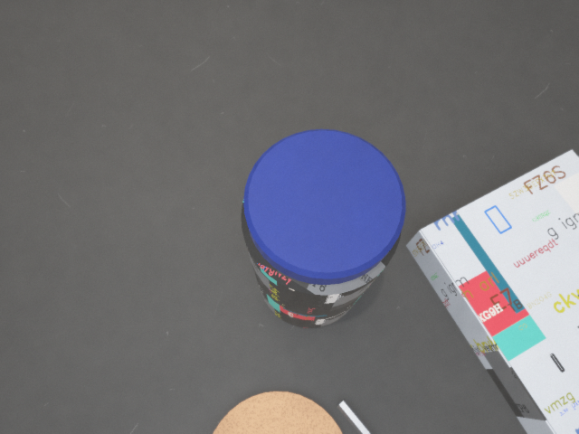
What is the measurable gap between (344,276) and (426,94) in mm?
255

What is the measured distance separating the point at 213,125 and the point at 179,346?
173 mm

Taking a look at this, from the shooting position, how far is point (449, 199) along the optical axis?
1.104 ft

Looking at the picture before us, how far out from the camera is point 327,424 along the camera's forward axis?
278mm

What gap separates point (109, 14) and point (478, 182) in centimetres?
35.0

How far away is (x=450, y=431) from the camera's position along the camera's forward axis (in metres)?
0.281

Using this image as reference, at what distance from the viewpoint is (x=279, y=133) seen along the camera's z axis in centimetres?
35.6

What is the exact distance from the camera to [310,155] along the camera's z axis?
0.184 metres

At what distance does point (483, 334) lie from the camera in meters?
0.274

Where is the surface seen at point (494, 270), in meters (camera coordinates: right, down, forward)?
(0.130, 0.034, 0.281)

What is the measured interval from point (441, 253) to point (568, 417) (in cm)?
11.4

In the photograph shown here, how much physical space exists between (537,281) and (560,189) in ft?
0.228

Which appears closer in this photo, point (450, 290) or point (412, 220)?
point (450, 290)

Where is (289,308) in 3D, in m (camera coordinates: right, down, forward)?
(0.000, 0.049, 0.238)

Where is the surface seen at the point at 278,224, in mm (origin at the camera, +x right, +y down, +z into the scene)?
(-4, 3, 173)

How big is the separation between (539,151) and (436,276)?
0.145 meters

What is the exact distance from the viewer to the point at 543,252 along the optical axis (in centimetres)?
28.6

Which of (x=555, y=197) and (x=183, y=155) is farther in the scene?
(x=183, y=155)

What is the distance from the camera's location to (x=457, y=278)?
11.01 inches

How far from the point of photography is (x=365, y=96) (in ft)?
1.210

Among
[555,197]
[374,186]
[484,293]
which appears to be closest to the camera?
[374,186]

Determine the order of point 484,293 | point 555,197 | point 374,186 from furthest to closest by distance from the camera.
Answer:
point 555,197
point 484,293
point 374,186

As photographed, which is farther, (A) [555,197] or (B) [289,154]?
(A) [555,197]
